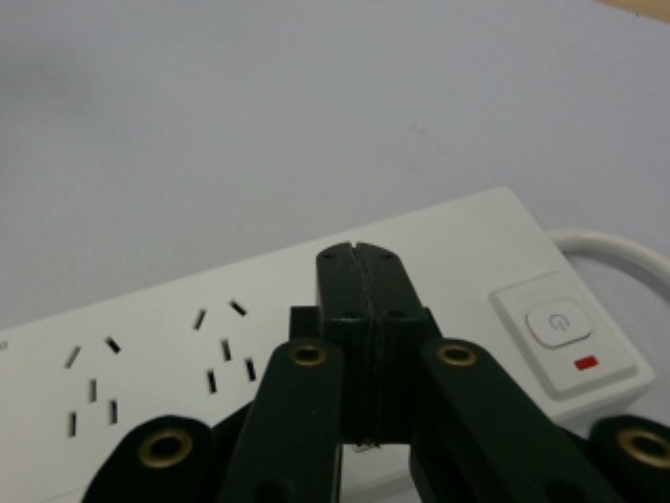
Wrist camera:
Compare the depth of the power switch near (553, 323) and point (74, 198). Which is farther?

point (74, 198)

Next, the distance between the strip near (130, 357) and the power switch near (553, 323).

135 mm

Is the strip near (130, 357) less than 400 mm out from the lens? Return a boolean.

true

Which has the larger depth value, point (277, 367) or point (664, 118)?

point (664, 118)

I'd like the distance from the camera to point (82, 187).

228 mm

